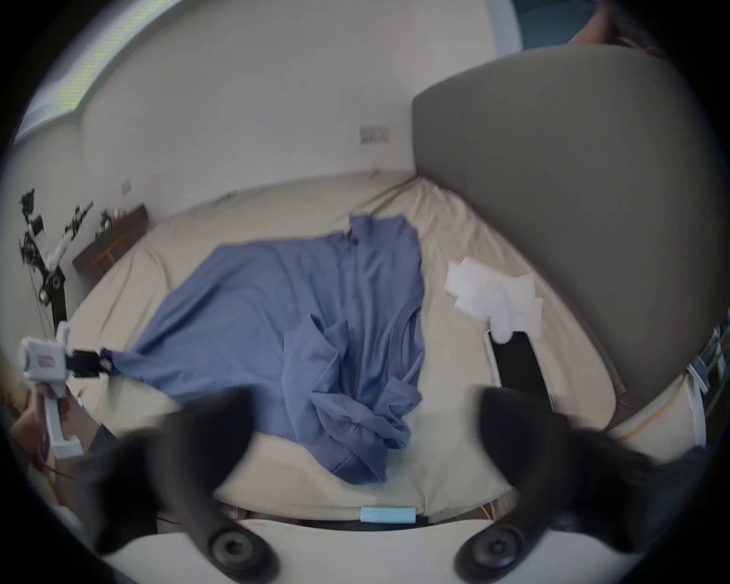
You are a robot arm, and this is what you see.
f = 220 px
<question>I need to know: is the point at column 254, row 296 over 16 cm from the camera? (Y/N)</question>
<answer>Y</answer>
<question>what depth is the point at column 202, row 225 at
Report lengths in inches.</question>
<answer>Around 32.0 in.</answer>
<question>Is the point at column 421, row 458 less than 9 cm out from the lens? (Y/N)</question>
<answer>N</answer>
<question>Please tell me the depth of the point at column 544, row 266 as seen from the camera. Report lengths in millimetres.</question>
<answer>348 mm from the camera.</answer>
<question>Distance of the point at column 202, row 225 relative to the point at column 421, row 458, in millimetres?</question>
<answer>I'd say 1160 mm.</answer>
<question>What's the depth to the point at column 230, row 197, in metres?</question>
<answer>It's 1.171 m away.</answer>
